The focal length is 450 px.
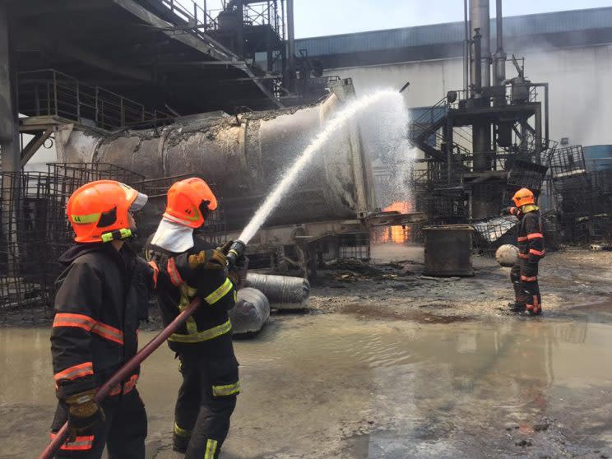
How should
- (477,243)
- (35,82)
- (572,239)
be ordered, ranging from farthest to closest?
(572,239) > (477,243) > (35,82)

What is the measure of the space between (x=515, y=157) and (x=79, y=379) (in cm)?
1956

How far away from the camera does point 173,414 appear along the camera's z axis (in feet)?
11.0

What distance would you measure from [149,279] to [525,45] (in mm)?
34079

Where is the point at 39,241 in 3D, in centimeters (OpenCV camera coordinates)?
(-353, 16, 599)

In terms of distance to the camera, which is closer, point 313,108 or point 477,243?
point 313,108

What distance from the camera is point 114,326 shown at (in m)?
2.09

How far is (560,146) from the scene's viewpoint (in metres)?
28.4

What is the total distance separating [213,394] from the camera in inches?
96.9

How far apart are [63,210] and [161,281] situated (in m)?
4.38

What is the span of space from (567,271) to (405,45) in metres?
25.4

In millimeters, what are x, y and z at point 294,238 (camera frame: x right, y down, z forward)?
(-206, 149, 7816)

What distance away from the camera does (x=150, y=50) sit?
12227mm

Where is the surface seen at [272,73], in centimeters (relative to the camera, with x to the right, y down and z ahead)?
(-123, -578, 1680)

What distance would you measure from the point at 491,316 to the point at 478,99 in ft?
50.8

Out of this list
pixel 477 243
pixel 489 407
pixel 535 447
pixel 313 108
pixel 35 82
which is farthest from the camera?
pixel 477 243

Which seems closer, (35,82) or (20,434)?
(20,434)

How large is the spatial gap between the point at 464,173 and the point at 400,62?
1628 cm

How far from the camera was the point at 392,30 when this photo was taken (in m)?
32.2

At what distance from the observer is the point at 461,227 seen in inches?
382

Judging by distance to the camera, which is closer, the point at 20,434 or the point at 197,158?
the point at 20,434

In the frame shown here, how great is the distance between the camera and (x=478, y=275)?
1009 cm

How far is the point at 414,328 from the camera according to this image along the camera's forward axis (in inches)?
223
